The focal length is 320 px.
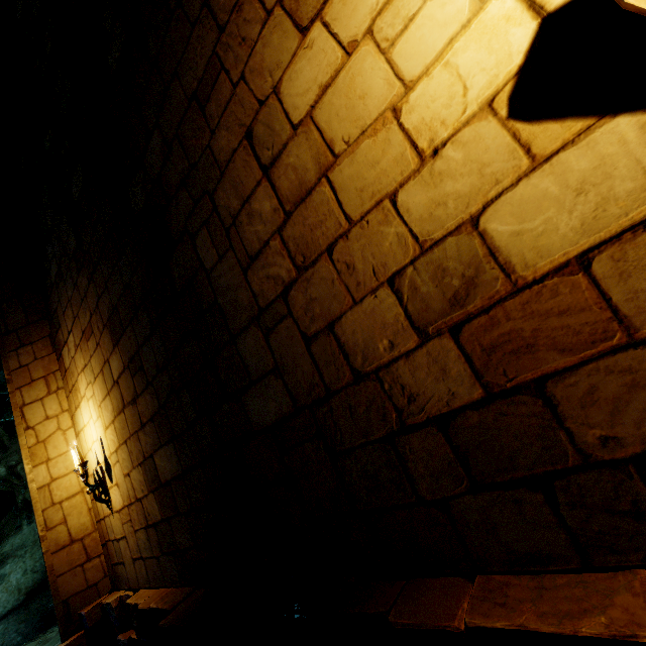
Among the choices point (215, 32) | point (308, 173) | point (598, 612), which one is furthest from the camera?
point (215, 32)

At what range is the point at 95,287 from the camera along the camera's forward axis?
4.04 metres

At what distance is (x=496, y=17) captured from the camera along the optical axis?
3.81ft

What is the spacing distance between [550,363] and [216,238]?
2.14 m

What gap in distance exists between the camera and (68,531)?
4953mm

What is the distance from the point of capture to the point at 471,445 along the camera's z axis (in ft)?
4.48

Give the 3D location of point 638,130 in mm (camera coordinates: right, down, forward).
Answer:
(942, -574, 964)

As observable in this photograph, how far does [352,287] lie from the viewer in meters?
1.65

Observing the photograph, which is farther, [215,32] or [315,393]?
[215,32]

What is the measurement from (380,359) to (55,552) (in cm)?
636

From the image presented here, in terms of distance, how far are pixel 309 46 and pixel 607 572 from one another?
2.59 m

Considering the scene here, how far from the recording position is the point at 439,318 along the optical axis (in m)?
1.39

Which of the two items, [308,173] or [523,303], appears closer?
[523,303]

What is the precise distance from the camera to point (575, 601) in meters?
1.08

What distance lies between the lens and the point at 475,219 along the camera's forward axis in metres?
1.27

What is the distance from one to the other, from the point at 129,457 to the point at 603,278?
4.59m

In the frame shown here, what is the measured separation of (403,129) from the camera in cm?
141

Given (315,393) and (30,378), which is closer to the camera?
(315,393)

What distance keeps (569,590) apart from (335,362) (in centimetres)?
125

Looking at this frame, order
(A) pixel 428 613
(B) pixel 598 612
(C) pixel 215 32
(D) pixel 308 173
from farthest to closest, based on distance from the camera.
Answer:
(C) pixel 215 32, (D) pixel 308 173, (A) pixel 428 613, (B) pixel 598 612

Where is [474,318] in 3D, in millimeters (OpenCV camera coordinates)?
(613, -18, 1304)

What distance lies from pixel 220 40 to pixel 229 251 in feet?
4.45

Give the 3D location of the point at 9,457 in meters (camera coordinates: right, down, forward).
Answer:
(-7.70, 3.31, 7.93)
